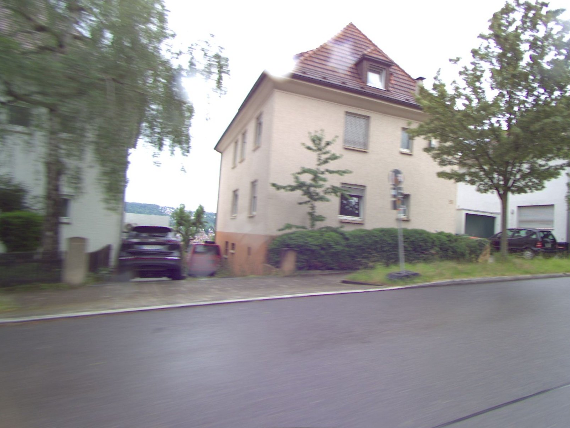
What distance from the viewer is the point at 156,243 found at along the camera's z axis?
33.5 ft

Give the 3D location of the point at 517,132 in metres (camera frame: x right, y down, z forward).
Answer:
(6.22, -2.09, 9.07)

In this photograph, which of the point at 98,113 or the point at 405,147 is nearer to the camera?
the point at 98,113

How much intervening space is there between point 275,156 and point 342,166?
3.00 metres

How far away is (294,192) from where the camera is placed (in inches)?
559

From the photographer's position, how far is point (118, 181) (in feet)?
28.5

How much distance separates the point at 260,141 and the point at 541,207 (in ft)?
55.3

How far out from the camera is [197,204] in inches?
1184

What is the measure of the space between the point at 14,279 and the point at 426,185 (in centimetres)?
1547

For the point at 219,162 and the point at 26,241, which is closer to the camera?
the point at 26,241

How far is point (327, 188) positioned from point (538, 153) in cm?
698

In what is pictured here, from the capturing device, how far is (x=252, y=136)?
16.9m

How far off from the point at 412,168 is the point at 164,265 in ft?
38.1

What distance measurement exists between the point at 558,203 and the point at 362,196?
12.3 meters

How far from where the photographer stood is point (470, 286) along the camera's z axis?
26.3ft

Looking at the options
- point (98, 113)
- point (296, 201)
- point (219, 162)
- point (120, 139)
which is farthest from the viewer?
point (219, 162)

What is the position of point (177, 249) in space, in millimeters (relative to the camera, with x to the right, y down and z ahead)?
(-3088, 992, 10251)

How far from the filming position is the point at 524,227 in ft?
67.7

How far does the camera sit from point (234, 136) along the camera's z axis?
21.3m

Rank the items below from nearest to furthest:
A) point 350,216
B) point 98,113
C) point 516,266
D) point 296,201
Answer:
point 98,113 → point 516,266 → point 296,201 → point 350,216

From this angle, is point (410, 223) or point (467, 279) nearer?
point (467, 279)

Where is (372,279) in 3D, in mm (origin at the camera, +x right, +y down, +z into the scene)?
(2199, 1571, 8707)

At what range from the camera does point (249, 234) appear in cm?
1565
